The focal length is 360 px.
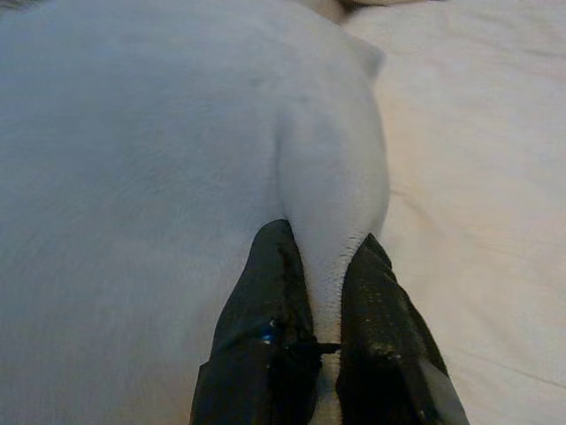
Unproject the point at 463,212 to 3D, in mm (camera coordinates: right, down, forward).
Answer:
(174, 4, 345)

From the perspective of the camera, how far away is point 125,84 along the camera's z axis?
0.122 m

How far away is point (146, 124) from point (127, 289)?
0.052 m

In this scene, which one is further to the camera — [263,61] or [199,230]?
[263,61]

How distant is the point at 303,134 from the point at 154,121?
4.8 centimetres

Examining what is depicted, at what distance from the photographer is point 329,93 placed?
12.7 centimetres

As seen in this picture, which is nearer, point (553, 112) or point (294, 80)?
point (294, 80)

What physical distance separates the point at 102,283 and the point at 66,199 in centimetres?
2.7

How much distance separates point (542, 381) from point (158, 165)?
26.7cm

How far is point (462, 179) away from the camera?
1.240 feet

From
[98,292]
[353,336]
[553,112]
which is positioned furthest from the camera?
[553,112]

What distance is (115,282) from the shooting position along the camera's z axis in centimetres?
9.1

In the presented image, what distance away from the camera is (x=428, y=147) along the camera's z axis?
0.430 metres

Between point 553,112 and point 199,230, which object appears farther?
point 553,112

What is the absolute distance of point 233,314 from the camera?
2.55 inches

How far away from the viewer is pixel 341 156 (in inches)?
3.80

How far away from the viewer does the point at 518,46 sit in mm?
570

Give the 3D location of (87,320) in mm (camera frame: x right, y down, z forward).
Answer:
(-47, 27, 87)

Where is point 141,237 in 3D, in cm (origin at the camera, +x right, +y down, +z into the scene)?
(-3.9, 0.8, 9.8)

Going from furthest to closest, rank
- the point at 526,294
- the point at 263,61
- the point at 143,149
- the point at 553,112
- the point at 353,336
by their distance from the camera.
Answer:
the point at 553,112
the point at 526,294
the point at 263,61
the point at 143,149
the point at 353,336

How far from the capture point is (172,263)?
95 mm

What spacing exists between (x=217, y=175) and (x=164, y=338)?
0.157 ft
